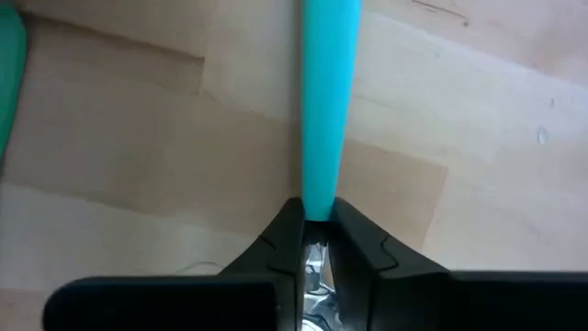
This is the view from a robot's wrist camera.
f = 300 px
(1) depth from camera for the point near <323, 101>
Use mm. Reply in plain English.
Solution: From the viewpoint of this photo, the point near <323, 101> is 89mm away.
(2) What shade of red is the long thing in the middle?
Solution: It's turquoise blue, not red.
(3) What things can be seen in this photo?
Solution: There is a black gripper, a turquoise handle with something shiny and metallic below it, part of a green object at the left edge, and a wooden surface.
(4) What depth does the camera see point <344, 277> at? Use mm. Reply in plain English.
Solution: The image puts point <344, 277> at a depth of 85mm.
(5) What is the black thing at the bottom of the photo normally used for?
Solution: It is a gripper, used for grasping and holding objects.
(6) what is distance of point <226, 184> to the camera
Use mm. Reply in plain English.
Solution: In this image, the depth of point <226, 184> is roughly 103mm.
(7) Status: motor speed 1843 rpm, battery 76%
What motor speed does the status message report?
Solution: The motor speed is 1843 rpm.
